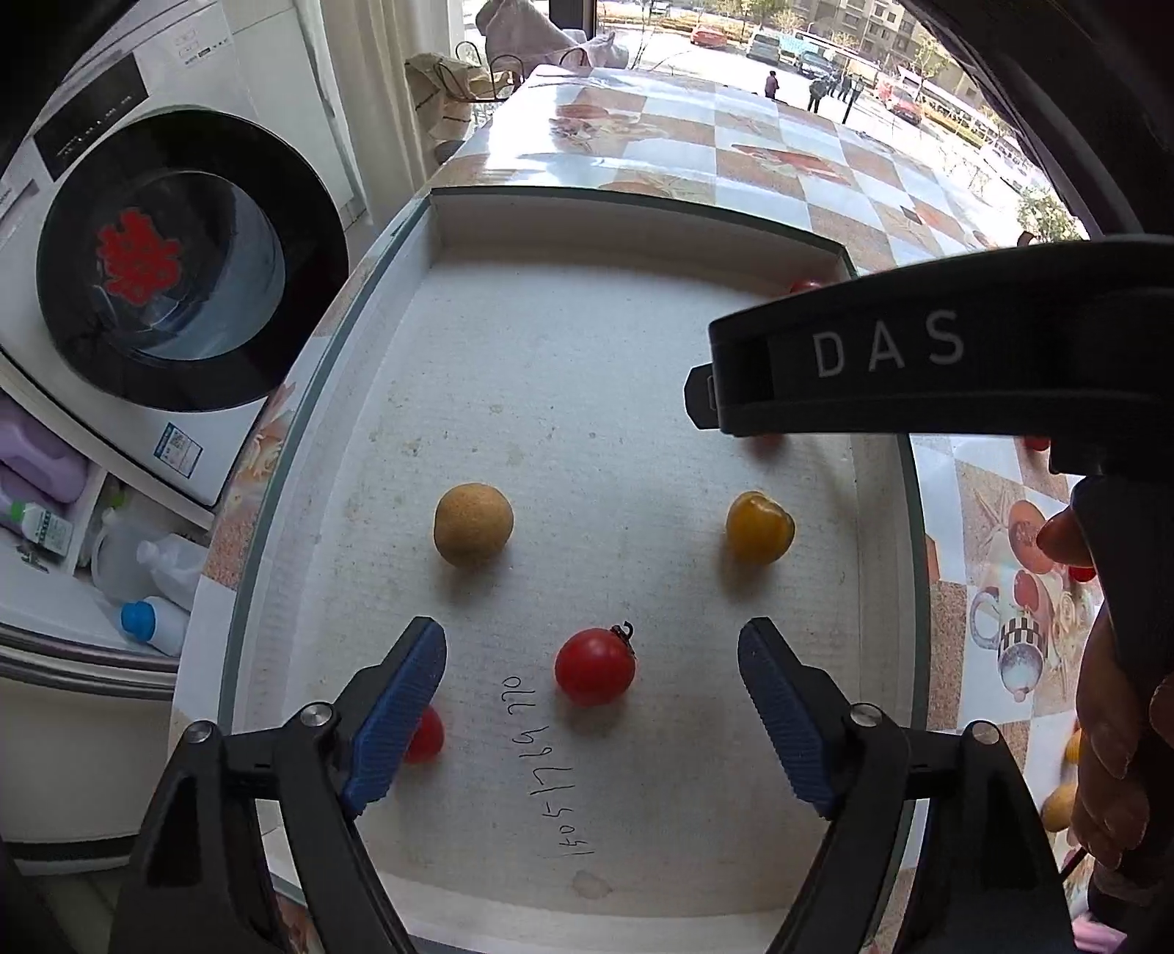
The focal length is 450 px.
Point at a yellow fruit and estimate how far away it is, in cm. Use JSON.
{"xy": [760, 531], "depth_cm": 13.1}
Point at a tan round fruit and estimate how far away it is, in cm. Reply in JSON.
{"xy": [475, 514], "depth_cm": 12.5}
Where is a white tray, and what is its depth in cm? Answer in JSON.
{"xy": [527, 339], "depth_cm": 17.7}
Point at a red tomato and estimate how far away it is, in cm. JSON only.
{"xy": [596, 660], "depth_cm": 11.5}
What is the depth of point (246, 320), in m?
0.479
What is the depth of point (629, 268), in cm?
19.6
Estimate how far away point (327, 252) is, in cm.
38.8
